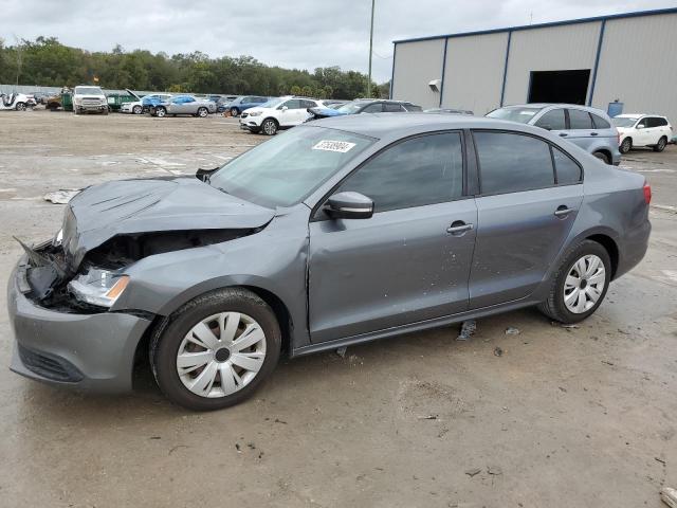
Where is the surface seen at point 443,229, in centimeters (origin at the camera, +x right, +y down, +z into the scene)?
(68, -16, 354)

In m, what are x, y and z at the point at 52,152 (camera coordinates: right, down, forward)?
(-7.51, -2.65, 14.45)

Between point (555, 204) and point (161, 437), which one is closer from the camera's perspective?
point (161, 437)

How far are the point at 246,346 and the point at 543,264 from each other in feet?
7.60

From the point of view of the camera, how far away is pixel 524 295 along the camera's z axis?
13.5 ft

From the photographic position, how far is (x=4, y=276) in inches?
197

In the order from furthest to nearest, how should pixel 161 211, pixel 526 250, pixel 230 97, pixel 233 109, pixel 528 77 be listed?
pixel 230 97, pixel 233 109, pixel 528 77, pixel 526 250, pixel 161 211

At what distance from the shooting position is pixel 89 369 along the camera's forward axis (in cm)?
277

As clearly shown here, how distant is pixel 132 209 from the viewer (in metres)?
3.26

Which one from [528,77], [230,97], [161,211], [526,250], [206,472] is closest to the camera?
[206,472]

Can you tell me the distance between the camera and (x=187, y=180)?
162 inches

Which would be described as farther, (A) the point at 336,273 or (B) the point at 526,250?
(B) the point at 526,250

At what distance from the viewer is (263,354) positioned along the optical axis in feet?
10.2

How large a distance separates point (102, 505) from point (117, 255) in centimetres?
131

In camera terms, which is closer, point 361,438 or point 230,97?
point 361,438

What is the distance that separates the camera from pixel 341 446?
2857mm

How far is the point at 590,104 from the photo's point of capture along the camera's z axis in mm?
28453

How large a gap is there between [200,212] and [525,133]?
2.47 metres

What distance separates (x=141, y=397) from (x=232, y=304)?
0.84m

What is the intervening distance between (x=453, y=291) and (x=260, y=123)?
68.8ft

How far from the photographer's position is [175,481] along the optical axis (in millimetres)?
2557

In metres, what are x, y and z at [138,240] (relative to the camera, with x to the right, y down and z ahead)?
(-1.13, -0.07, 3.10)

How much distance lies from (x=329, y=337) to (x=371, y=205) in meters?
0.83
